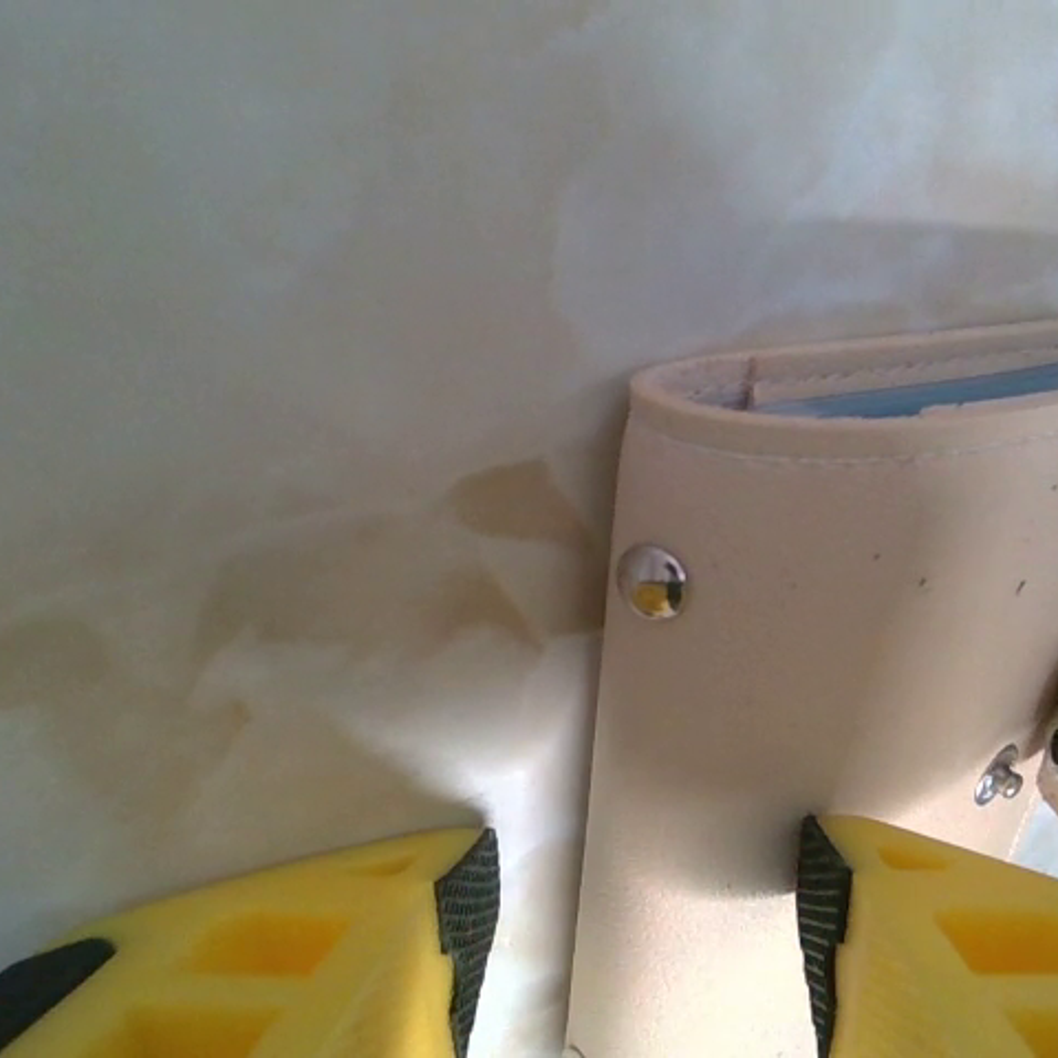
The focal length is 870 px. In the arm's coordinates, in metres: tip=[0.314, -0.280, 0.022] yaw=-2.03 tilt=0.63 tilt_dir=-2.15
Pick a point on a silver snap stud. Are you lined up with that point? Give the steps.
Silver snap stud: pixel (653, 578)
Spot straight below the gripper: (643, 852)
Error right in the image: about 0.000 m
Error up in the image: about 0.036 m
Image right, in the arm's axes = (cos(yaw), sin(yaw)) = (cos(-2.03), sin(-2.03)) = (-0.443, -0.896)
Image up, in the arm's axes = (-sin(yaw), cos(yaw)) = (0.896, -0.443)
Move = error right * image right + error up * image up = 0.000 * (-0.443, -0.896) + 0.036 * (0.896, -0.443) = (0.032, -0.016) m
New position = tip + move = (0.314, -0.280) + (0.032, -0.016) = (0.346, -0.296) m
Distance to move = sqrt(0.032^2 + (-0.016)^2) = 0.036 m
Lined up (within 0.02 m)? 0.036 >= 0.02, so no
